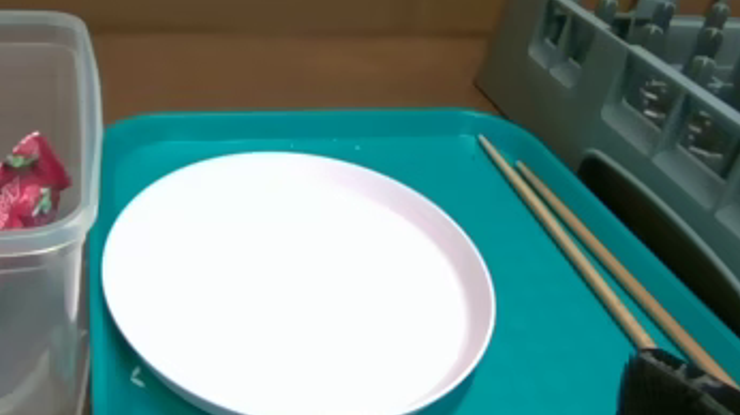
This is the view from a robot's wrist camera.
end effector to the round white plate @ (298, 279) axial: 21 cm
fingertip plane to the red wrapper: 18 cm
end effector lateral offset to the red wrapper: 12 cm left
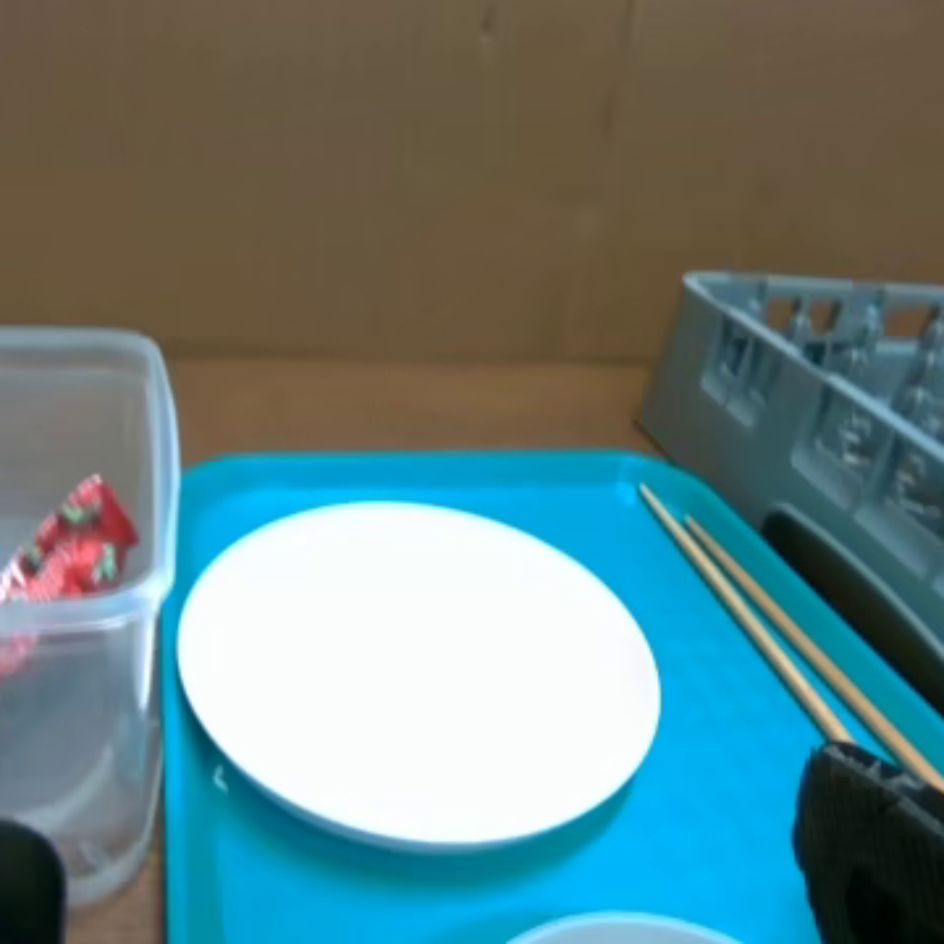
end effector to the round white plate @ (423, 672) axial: 20 cm
